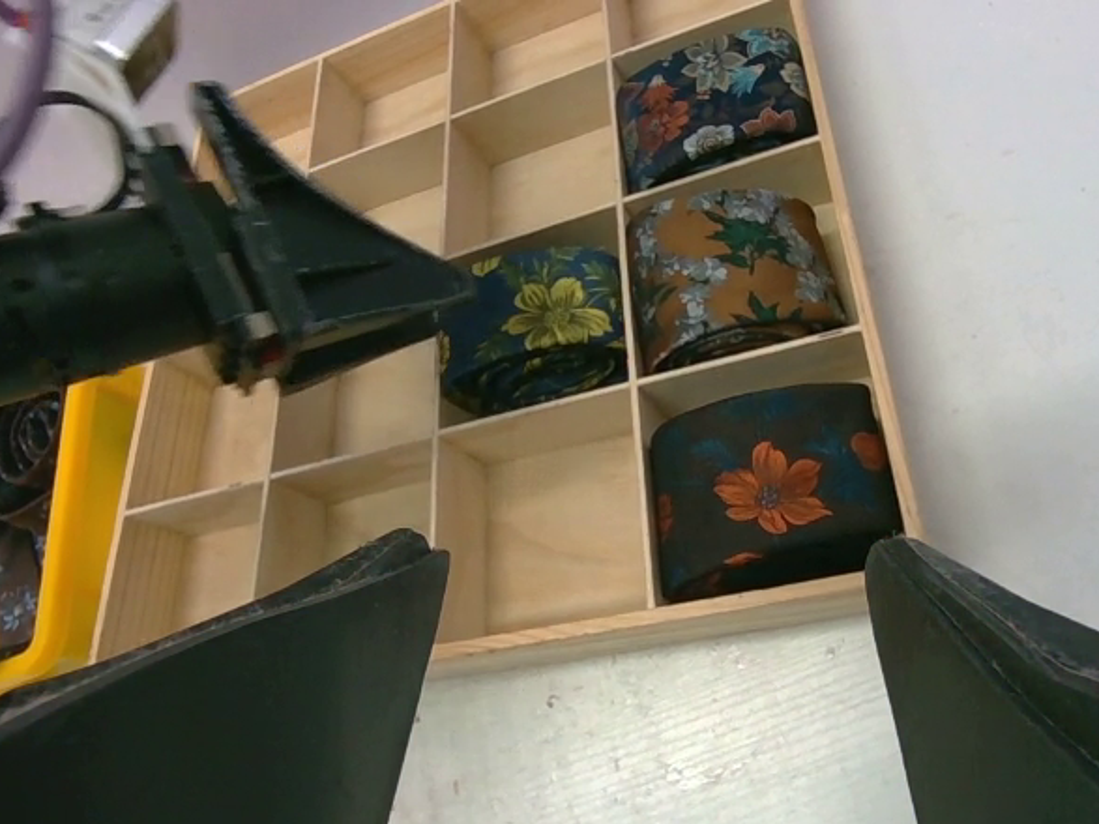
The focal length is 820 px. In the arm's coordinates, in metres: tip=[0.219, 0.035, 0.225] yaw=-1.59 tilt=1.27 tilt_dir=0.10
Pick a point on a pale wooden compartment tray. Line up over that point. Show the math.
Pale wooden compartment tray: at (504, 191)
Where the gripper would land: (838, 675)
Gap right in the image ≈ -0.190 m
Gap up in the image ≈ 0.306 m
Image right, in the arm's axes = (cos(yaw), sin(yaw)) = (cos(-1.59), sin(-1.59)) = (-0.019, -1.000)
Image up, in the arm's axes = (-sin(yaw), cos(yaw)) = (1.000, -0.019)
Move = gap right × image right + gap up × image up = -0.190 × (-0.019, -1.000) + 0.306 × (1.000, -0.019) = (0.310, 0.184) m
Target = tip + move = (0.219, 0.035) + (0.310, 0.184) = (0.529, 0.219) m
Length of the move = √(0.310² + 0.184²) = 0.360 m
Lined up before moving (within 0.02 m)? 0.360 ≥ 0.02, so no
